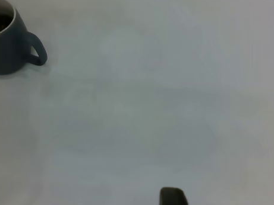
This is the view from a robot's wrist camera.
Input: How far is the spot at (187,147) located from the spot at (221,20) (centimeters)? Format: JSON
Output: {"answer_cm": 25.5}
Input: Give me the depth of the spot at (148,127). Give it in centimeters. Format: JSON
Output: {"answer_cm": 52.3}
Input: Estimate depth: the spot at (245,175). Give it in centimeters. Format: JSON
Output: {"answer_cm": 49.3}
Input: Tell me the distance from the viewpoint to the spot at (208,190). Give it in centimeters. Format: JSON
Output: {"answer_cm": 47.8}
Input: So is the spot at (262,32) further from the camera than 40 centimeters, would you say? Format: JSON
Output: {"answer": true}
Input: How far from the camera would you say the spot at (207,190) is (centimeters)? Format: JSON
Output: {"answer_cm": 47.8}
